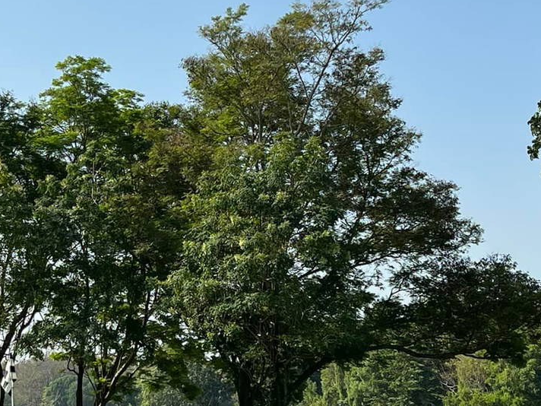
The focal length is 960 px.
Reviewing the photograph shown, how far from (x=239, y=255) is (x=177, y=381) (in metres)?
12.5

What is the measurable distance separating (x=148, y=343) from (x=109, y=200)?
7606 millimetres

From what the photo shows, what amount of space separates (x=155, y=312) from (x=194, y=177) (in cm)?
659

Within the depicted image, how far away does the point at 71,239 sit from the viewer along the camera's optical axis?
41317 millimetres

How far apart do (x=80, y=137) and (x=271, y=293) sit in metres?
14.5

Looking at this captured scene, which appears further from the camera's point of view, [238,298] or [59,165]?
[59,165]

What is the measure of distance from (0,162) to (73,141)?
611 centimetres

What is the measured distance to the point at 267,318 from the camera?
40.5 metres

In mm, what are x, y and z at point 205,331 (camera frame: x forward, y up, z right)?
(41159, -5502, -2790)

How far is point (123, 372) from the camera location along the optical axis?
4702 centimetres

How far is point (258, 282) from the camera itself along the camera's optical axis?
38448mm

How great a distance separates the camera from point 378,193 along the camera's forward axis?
44.8 meters

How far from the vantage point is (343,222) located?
43.7m

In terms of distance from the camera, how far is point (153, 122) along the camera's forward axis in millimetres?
48278

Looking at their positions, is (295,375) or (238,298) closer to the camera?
(238,298)

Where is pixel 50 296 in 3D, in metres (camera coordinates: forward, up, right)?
(41.79, -4.16, -9.69)

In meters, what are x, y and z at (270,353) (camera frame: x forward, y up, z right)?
(41.88, -6.47, -0.05)

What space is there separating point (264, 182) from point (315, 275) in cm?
475

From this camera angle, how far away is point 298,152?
139 feet

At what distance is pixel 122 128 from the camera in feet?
159

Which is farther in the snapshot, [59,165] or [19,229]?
[59,165]
